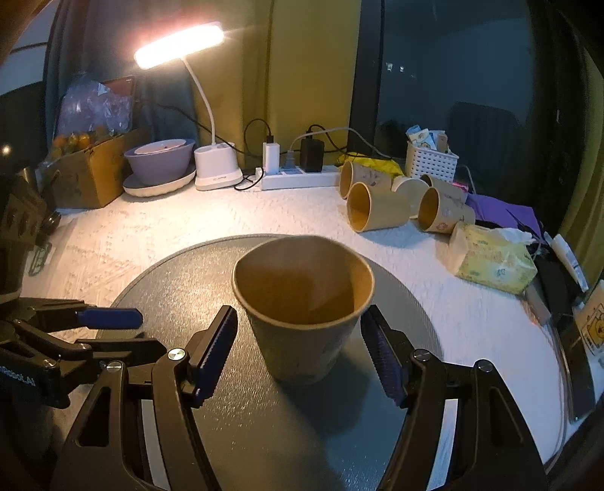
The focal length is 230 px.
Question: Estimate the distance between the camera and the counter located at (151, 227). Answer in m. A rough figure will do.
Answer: approximately 0.31 meters

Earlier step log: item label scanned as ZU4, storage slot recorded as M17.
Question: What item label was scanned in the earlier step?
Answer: The item label scanned was ZU4.

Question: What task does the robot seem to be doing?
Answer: Picking up or placing a cup

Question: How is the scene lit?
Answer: By a bright desk lamp, with a dim background

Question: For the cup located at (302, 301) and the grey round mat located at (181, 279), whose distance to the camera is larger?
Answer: the grey round mat

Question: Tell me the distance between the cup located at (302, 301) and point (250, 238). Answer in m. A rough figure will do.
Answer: approximately 0.16 meters

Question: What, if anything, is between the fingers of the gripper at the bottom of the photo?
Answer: An upright brown paper cup is between the fingers.

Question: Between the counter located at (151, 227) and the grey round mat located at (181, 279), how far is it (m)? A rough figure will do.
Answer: approximately 0.15 meters

